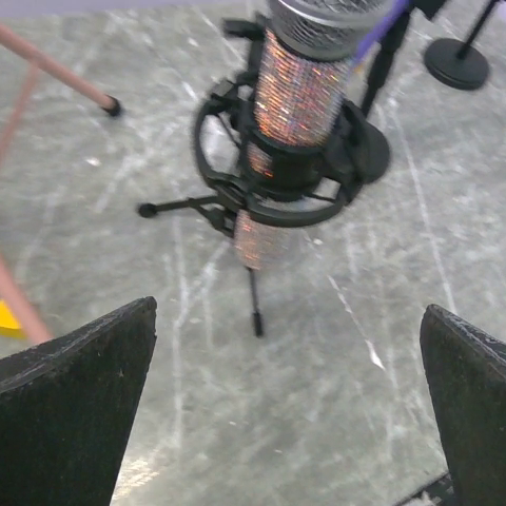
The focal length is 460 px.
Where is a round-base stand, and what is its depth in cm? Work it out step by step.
Pixel: (461, 74)
Opposite edges: (426, 49), (486, 79)
Size in the image = sqrt((486 - 426)^2 + (79 - 49)^2) = 67 px
True size: about 10.7 cm
Depth = focal length * true size / size in the image = 460 * 10.7 / 67 = 73.5 cm
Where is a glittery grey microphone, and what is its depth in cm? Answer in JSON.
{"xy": [315, 32], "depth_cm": 17.0}
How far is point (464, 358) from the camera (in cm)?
10.8
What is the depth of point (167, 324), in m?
0.41
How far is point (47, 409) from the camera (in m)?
0.09
